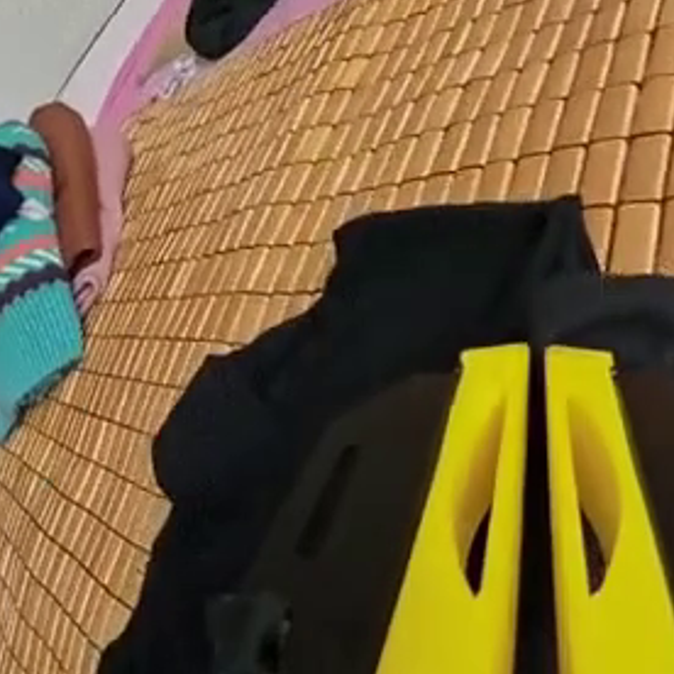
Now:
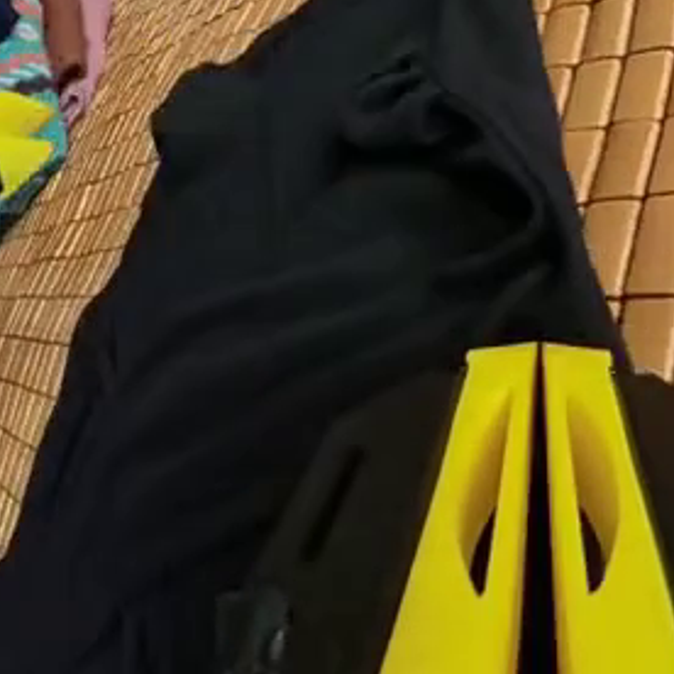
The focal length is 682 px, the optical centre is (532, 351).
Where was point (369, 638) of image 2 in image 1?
on the gripper
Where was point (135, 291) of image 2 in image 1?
[161, 660]
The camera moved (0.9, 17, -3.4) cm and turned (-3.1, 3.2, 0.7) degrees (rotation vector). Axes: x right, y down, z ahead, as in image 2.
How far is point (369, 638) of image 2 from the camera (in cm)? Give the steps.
Match in image 1: it moves with the camera, so can't triangulate
Depth ≈ 6.8 cm
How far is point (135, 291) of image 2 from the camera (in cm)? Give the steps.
Match in image 1: (161, 660)
Lens distortion: too large to triangulate
Depth ≈ 32.0 cm
